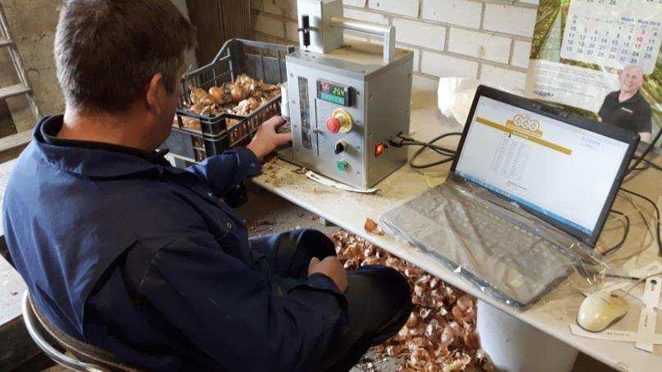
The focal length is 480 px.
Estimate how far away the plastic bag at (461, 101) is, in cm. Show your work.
Edge pixels: (460, 77), (445, 117)
True size ≈ 15.3 cm
Size in the image = sqrt((460 - 445)^2 + (117 - 77)^2) = 43 px
Distance = focal length * true size / size in the image = 480 * 15.3 / 43 = 170.8 cm
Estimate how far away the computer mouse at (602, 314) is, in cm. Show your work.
Edge pixels: (577, 311), (628, 311)
True size ≈ 9.4 cm
Size in the image = 628 - 577 = 51 px
Distance = focal length * true size / size in the image = 480 * 9.4 / 51 = 88.5 cm
